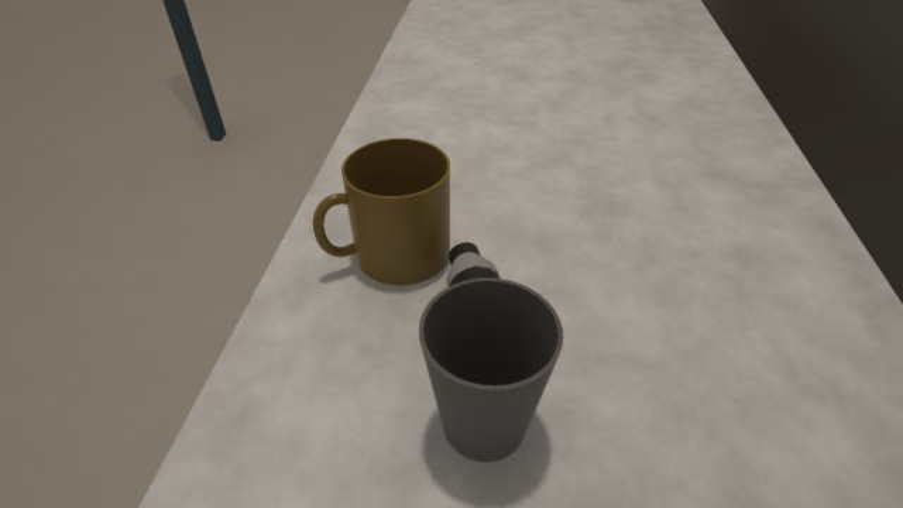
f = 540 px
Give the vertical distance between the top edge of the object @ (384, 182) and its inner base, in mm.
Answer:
102 mm.
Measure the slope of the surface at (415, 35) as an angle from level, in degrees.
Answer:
0 degrees.
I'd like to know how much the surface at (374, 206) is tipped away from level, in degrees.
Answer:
90 degrees.
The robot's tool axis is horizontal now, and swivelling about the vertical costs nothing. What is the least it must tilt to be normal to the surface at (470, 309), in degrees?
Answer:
7 degrees.
